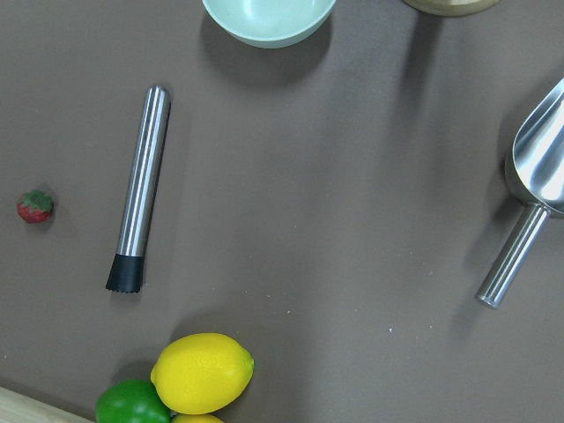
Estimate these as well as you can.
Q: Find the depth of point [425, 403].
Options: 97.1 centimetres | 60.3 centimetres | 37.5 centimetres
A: 37.5 centimetres
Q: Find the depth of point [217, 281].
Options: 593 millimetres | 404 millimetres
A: 404 millimetres
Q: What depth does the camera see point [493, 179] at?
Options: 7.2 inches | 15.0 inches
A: 15.0 inches
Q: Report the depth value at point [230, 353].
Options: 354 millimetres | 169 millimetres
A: 354 millimetres
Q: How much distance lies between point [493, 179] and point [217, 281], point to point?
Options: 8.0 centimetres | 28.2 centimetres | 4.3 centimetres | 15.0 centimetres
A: 28.2 centimetres
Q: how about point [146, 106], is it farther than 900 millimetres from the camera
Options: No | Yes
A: No
